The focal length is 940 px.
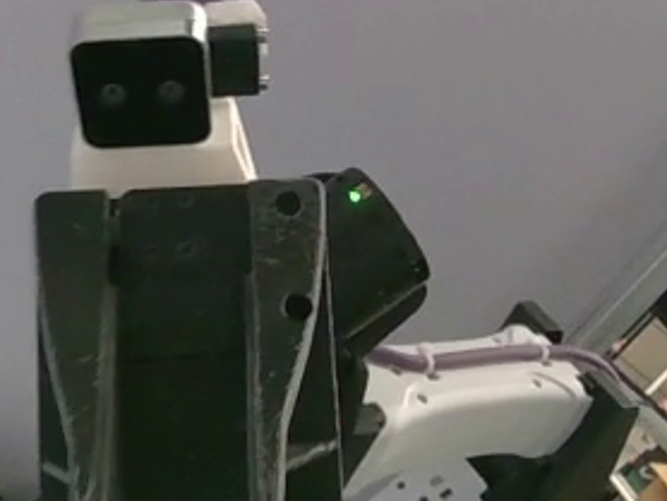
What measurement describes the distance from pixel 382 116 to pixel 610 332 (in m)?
0.31

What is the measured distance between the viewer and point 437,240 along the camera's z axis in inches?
33.64

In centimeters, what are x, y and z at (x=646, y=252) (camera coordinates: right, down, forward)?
(29.3, 0.1, 90.1)

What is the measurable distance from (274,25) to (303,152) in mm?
113

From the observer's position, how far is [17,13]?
2.203 feet

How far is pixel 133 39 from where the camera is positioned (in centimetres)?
25.0

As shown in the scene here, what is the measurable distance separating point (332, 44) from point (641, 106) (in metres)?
0.29

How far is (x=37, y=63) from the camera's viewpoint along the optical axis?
0.69 m

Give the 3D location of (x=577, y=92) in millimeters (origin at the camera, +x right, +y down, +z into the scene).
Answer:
(209, -137, 809)

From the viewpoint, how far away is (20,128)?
0.71 m

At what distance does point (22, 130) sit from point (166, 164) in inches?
19.40

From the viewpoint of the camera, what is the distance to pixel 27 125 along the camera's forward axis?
0.71m

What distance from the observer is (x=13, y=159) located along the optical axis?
2.370 ft

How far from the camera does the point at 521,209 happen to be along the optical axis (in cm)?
85.9

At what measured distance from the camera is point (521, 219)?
86.5 centimetres

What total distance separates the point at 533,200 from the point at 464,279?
0.10 meters

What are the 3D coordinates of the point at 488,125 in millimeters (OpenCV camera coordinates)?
(132, -108, 808)

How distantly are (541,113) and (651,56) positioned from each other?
10.5 centimetres
